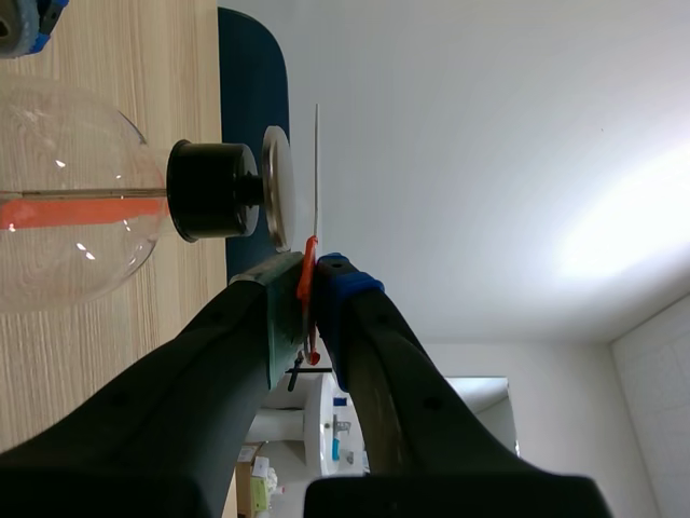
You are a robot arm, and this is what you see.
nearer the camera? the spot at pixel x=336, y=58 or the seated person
Not in view.
Is distance camera to the flat metal cap smaller than 0.3 feet?
No.
